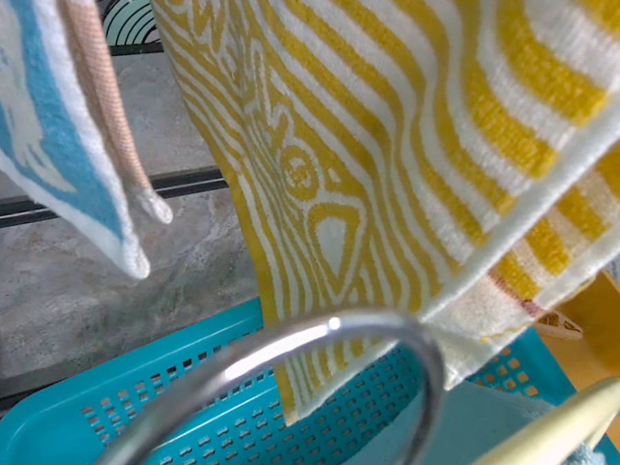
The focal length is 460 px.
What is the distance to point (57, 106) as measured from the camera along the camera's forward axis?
114 mm

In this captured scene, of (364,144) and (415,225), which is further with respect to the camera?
(364,144)

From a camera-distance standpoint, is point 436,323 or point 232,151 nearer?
point 436,323

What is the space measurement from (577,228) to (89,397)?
273 millimetres

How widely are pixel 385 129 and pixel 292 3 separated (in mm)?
57

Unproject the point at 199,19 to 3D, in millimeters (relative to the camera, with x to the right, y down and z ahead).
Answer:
(-62, -112, 262)

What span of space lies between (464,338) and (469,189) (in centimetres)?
6.5

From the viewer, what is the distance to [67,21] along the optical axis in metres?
0.100

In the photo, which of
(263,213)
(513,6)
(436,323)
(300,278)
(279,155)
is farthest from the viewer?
(263,213)

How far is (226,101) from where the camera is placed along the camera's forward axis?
0.928 ft

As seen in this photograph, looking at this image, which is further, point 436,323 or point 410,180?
point 436,323

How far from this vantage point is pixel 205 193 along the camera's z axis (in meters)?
0.473

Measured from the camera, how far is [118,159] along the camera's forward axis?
13.0 cm

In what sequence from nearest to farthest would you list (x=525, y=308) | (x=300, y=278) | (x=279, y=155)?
(x=525, y=308) → (x=279, y=155) → (x=300, y=278)

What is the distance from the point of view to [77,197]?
0.151 metres

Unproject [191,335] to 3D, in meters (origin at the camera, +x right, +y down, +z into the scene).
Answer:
(-0.077, 0.063, 0.302)

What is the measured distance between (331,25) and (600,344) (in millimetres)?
447

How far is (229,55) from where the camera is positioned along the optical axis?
0.250m

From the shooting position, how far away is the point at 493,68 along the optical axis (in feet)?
0.352

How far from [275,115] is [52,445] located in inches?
9.22

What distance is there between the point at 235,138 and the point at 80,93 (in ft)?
0.618

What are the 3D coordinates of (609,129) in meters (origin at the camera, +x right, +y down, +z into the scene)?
(0.060, -0.019, 0.092)

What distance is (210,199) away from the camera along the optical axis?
471 millimetres
